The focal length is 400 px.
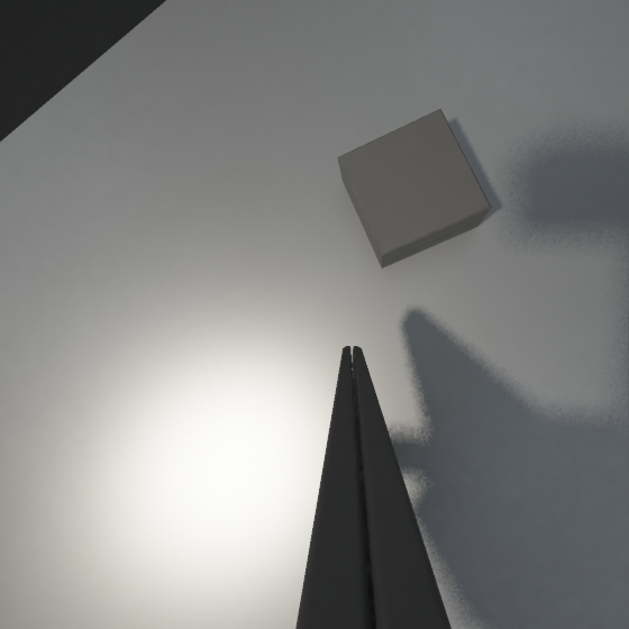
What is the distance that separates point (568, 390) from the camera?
0.556ft

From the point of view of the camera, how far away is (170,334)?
0.202 metres

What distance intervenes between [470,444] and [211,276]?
0.477 feet

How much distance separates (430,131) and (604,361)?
12.2 cm

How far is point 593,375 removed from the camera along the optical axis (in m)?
0.168

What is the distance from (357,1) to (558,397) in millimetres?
217

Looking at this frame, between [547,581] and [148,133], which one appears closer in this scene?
[547,581]

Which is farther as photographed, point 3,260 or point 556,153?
point 3,260

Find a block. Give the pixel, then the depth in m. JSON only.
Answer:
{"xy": [412, 189], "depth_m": 0.164}

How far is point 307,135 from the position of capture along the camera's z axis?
7.93 inches

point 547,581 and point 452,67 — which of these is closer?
point 547,581

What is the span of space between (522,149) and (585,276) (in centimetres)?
6.5

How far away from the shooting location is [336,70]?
20.3 centimetres

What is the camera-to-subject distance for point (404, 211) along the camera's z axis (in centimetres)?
16.4

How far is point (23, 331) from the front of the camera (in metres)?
0.216

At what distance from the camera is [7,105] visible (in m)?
1.178

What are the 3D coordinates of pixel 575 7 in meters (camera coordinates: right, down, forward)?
(0.123, -0.145, 0.187)

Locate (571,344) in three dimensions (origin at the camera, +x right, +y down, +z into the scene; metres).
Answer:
(0.111, 0.013, 0.171)
